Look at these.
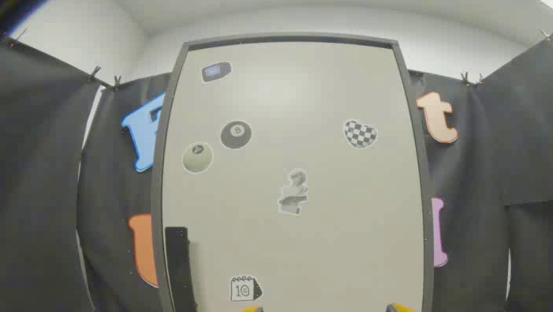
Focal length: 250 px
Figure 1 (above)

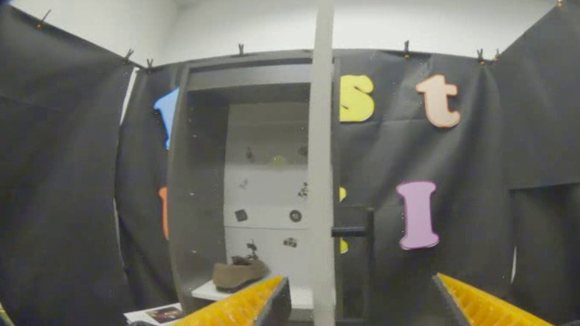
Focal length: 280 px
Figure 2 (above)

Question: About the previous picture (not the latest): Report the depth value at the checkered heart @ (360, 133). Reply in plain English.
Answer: Depth: 37.8 centimeters.

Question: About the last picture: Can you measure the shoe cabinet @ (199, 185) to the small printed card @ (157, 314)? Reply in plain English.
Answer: roughly 60.8 centimeters

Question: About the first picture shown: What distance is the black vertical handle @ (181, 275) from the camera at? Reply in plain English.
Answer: Somewhere near 32.0 centimeters.

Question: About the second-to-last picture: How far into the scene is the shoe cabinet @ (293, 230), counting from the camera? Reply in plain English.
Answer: I'd say 33.4 centimeters.

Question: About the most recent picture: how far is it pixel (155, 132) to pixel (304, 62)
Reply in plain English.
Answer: Around 92.4 centimeters, point to point.

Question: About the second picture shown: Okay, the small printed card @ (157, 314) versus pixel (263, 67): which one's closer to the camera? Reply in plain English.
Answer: Closer: pixel (263, 67)

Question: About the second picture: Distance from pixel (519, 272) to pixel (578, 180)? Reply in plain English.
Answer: Just about 50.8 centimeters.

